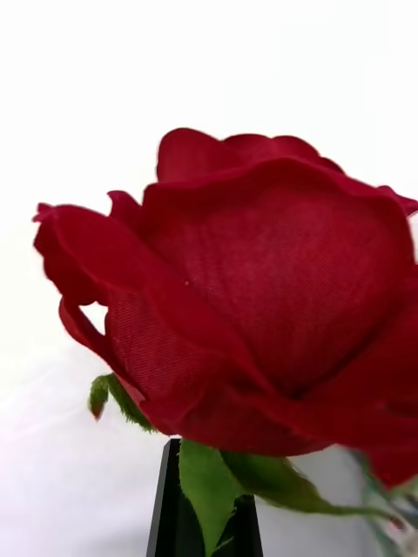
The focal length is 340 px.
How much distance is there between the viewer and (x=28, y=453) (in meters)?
0.16

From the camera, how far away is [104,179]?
178mm

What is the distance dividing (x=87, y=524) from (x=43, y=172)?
17.6 cm

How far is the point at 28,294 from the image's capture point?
169mm

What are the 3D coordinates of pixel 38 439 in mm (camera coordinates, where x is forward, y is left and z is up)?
(164, 81, -78)

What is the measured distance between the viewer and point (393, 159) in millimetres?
194

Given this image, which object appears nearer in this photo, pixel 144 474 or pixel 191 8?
pixel 144 474

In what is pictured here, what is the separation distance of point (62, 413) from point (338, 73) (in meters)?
0.24

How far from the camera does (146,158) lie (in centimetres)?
18.1

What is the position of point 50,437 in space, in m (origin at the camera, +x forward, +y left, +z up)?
(0.164, 0.076, -0.077)

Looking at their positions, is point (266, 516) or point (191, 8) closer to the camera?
point (266, 516)

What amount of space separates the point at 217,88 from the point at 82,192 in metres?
0.09

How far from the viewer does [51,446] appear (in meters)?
0.16

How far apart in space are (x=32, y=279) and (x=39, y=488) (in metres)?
0.10

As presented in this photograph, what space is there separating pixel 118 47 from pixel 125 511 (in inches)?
9.53

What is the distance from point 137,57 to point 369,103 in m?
0.14

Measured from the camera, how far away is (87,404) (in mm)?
167

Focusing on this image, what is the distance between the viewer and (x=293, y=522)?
0.17m

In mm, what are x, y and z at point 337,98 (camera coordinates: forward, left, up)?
(195, -75, 104)

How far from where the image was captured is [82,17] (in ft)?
0.61
